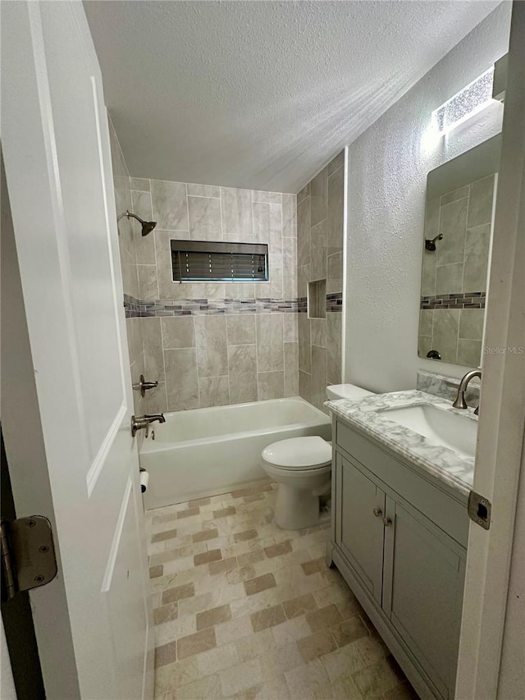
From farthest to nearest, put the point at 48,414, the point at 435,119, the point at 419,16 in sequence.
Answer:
the point at 435,119 > the point at 419,16 > the point at 48,414

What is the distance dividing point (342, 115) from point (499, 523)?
198 cm

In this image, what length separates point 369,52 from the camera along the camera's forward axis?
46.9 inches

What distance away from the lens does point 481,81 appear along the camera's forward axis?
1.10 meters

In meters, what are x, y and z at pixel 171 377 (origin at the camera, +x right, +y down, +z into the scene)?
(-0.84, 0.26, 2.60)

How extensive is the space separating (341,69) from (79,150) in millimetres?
1353

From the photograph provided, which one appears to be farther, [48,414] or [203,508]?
[203,508]

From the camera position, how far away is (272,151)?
6.43ft

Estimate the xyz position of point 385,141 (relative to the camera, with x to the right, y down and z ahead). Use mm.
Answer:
(702, -1185, 1595)

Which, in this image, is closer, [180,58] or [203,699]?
[203,699]

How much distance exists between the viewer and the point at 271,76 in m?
1.31

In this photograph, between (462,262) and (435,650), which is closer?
(435,650)

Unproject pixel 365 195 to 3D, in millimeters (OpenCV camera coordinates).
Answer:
(664, -994, 1809)

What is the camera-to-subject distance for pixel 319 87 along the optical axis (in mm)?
1378

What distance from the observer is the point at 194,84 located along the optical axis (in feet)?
4.45

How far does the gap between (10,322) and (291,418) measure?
2.75 metres

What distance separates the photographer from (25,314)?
0.97ft

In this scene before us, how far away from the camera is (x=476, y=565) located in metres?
0.51

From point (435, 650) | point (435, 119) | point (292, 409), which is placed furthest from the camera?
point (292, 409)

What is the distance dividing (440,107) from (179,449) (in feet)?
7.78

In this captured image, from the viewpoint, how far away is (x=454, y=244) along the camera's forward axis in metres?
1.25

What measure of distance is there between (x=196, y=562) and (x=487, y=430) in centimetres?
164

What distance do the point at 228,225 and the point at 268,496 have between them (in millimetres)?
2302
